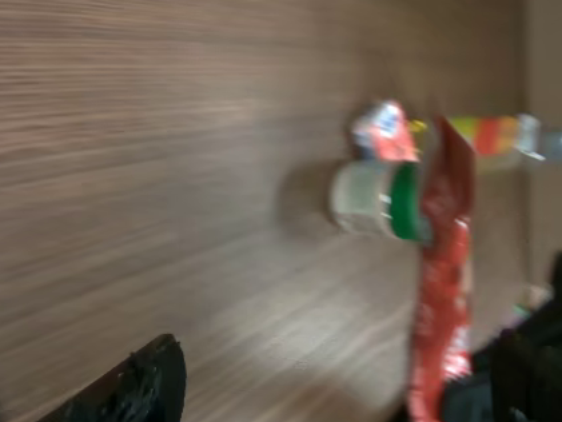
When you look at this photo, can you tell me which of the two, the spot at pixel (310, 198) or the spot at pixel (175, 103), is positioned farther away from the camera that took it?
the spot at pixel (310, 198)
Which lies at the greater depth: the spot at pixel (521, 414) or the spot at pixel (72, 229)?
the spot at pixel (72, 229)
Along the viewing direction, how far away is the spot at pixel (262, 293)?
0.332 m
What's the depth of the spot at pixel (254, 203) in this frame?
0.320 m
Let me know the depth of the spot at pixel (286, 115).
0.335 m
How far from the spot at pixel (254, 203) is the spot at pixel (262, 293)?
0.068 m
